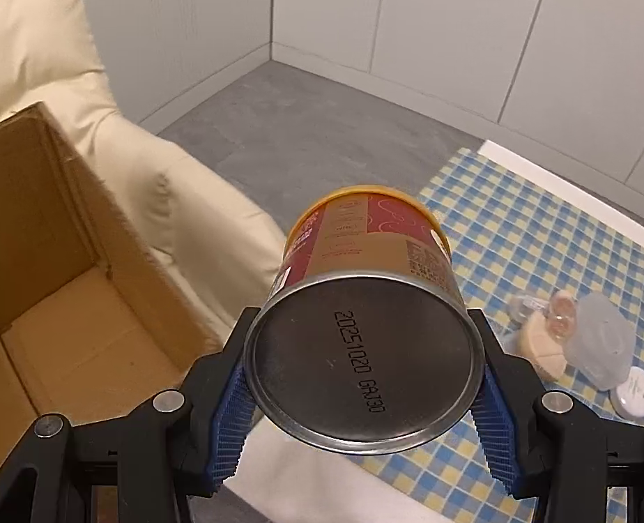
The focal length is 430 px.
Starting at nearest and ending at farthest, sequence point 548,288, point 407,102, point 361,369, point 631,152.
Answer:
point 361,369 < point 548,288 < point 631,152 < point 407,102

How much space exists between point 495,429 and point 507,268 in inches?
15.32

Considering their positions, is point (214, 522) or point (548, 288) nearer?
point (548, 288)

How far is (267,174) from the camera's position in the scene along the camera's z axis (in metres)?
1.156

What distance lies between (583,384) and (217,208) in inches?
15.20

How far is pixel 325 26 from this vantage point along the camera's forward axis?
1311 mm

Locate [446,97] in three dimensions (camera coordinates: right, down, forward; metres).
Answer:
(0.399, -0.524, 1.269)

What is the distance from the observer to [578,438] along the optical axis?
0.206 feet

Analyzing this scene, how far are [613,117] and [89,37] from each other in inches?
50.54

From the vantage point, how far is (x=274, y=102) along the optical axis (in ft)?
4.457

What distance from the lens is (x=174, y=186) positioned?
1.264ft

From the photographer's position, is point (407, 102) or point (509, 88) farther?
point (407, 102)

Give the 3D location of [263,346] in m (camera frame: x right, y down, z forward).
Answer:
(-0.014, 0.020, 0.098)

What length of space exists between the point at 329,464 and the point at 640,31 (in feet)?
3.933

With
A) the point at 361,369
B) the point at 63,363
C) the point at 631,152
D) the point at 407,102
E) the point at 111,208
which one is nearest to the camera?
the point at 361,369

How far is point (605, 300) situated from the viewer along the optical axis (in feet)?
1.193

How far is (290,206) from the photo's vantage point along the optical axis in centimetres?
109.1

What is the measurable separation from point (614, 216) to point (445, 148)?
82.6 centimetres

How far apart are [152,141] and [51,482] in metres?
0.418

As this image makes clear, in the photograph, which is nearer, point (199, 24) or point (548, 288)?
point (548, 288)

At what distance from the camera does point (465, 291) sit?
415 mm

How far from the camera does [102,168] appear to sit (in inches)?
17.75

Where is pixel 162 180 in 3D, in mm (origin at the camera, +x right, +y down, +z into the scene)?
(-156, -74, 391)
